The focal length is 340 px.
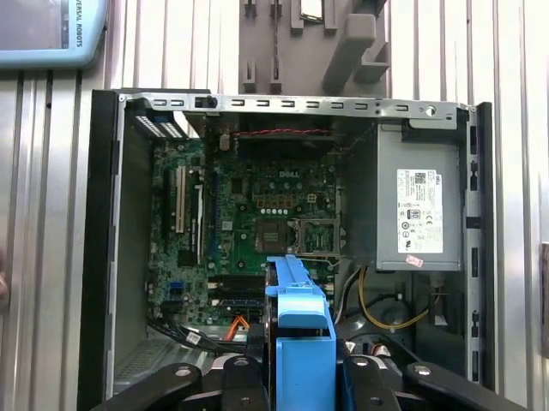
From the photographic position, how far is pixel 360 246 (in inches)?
14.31

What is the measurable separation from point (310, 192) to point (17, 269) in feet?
1.35

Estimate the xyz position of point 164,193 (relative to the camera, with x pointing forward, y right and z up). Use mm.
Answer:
(444, -141, 21)

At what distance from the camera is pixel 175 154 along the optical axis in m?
0.45

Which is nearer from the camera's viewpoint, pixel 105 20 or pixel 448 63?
pixel 105 20

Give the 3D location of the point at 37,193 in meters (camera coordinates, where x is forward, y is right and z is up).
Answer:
(0.464, -0.324, 0.021)

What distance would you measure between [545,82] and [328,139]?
0.41 metres

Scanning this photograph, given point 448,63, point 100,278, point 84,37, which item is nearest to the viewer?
point 100,278

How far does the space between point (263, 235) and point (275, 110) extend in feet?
0.63

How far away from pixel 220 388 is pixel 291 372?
2.5 cm

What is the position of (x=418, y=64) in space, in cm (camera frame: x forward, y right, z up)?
(49.0, 21.1, 21.0)

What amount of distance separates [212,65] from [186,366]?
454 millimetres

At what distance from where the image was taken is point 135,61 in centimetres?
47.9

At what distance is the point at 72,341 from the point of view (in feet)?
1.49

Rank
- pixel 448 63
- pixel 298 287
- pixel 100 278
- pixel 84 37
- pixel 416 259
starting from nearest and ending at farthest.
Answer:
pixel 298 287 → pixel 100 278 → pixel 416 259 → pixel 84 37 → pixel 448 63

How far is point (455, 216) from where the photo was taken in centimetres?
31.4

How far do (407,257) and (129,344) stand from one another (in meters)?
0.31

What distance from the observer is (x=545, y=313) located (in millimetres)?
471

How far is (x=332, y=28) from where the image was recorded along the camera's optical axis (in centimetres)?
47.0

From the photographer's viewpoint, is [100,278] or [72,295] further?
[72,295]

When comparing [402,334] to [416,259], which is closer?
[416,259]

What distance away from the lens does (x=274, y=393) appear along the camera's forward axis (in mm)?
118

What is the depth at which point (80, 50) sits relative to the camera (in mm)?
441
